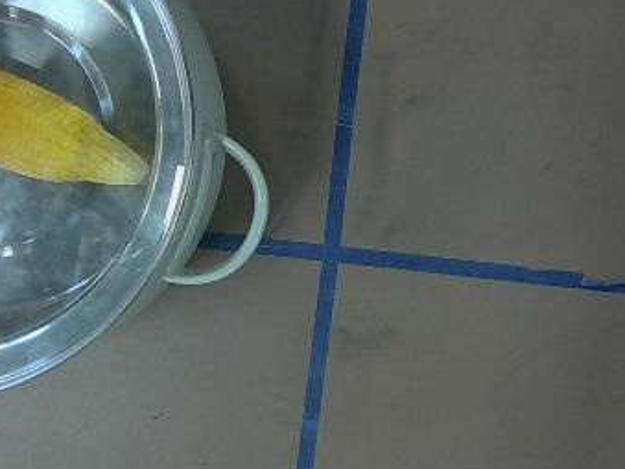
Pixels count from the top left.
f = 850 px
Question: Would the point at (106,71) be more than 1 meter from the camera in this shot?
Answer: no

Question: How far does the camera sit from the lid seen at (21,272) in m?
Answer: about 0.43 meters

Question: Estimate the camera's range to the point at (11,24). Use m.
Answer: about 0.44 meters

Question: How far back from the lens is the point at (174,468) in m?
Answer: about 0.52 meters

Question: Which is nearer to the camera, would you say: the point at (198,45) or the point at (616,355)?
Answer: the point at (198,45)

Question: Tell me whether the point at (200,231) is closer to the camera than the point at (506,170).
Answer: yes

